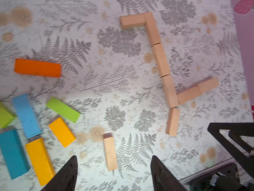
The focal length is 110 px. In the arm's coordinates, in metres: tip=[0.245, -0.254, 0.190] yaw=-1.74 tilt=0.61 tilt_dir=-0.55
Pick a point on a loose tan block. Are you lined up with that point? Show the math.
Loose tan block: at (110, 152)
Where the gripper would land, going straight down: (97, 127)
Error right in the image ~ 0.033 m
Error up in the image ~ -0.056 m
Image right, in the arm's axes = (cos(yaw), sin(yaw)) = (cos(-1.74), sin(-1.74)) = (-0.168, -0.986)
Image up, in the arm's axes = (-sin(yaw), cos(yaw)) = (0.986, -0.168)
Move = error right * image right + error up * image up = 0.033 * (-0.168, -0.986) + (-0.056) * (0.986, -0.168) = (-0.061, -0.023) m
Target = tip + move = (0.245, -0.254) + (-0.061, -0.023) = (0.184, -0.277) m
Distance to move = sqrt((-0.061)**2 + (-0.023)**2) = 0.065 m
Lined up (within 0.02 m)? 0.065 >= 0.02, so no
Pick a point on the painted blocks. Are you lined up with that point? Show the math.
Painted blocks: at (25, 119)
Where the gripper would land, going straight down: (97, 127)
Error right in the image ~ -0.149 m
Error up in the image ~ 0.023 m
Image right, in the arm's axes = (cos(yaw), sin(yaw)) = (cos(-1.74), sin(-1.74)) = (-0.168, -0.986)
Image up, in the arm's axes = (-sin(yaw), cos(yaw)) = (0.986, -0.168)
Move = error right * image right + error up * image up = -0.149 * (-0.168, -0.986) + 0.023 * (0.986, -0.168) = (0.048, 0.143) m
Target = tip + move = (0.245, -0.254) + (0.048, 0.143) = (0.293, -0.111) m
Distance to move = sqrt(0.048**2 + 0.143**2) = 0.151 m
Lined up (within 0.02 m)? 0.151 >= 0.02, so no
